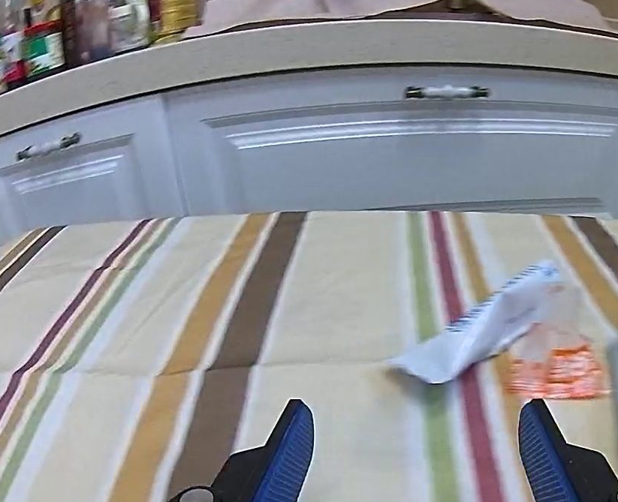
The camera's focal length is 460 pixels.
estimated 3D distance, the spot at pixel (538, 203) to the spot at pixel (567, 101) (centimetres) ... 17.8
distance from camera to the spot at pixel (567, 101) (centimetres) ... 60.2
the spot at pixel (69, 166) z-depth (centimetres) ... 64.9
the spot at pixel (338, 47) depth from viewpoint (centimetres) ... 57.0
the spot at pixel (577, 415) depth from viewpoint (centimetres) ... 19.9
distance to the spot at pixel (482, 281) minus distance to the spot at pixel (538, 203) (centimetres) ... -36.4
